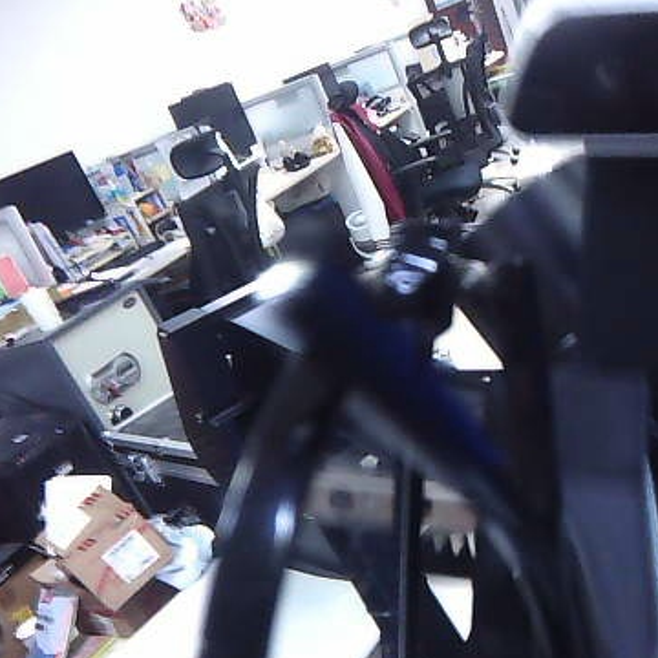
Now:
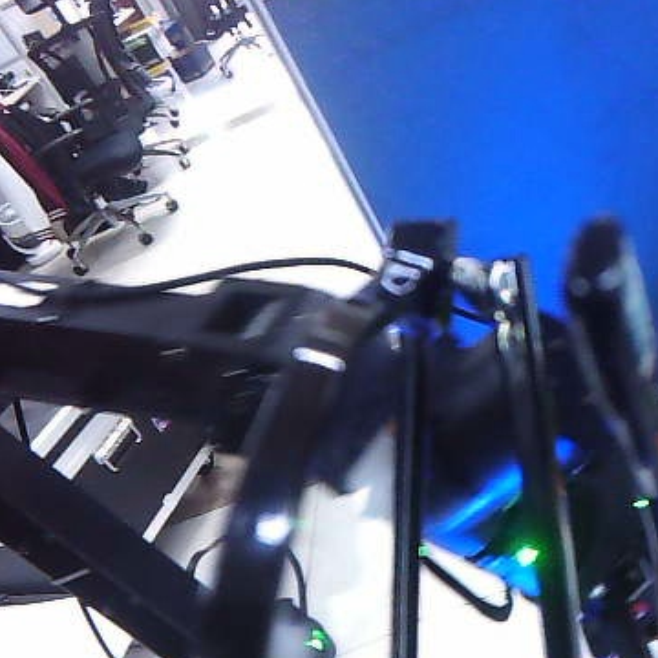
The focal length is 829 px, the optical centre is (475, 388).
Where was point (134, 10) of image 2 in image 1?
[503, 53]
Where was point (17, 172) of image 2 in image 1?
[374, 185]
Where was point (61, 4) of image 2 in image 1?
[444, 43]
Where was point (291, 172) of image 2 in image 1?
hidden
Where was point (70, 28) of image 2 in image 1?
[447, 65]
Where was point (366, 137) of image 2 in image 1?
out of view
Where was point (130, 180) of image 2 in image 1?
[464, 207]
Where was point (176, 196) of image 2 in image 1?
hidden
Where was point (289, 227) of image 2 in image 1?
hidden
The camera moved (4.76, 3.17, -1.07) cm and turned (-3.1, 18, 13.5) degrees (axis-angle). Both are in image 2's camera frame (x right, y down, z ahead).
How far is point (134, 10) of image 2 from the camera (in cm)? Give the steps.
In image 1: (503, 53)
Lens distortion: small
With the camera's turn undone = (503, 53) rotated by (3.1, -18, -13.5) degrees = (143, 14)
Parallax in x = 143 − 134 = 9 px, too small to triangulate
Depth ≈ 524.4 cm
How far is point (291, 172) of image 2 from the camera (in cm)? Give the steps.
In image 1: hidden, so can't triangulate
Depth ≈ 411.3 cm
